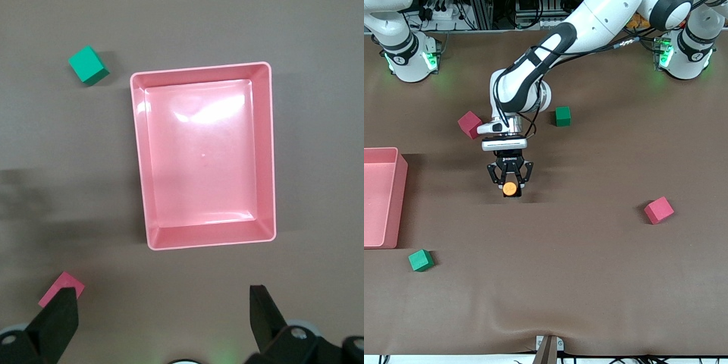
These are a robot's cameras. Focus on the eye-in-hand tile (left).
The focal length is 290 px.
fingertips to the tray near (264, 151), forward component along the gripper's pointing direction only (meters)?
About 0.401 m
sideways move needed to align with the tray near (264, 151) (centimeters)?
Right by 17.0 cm
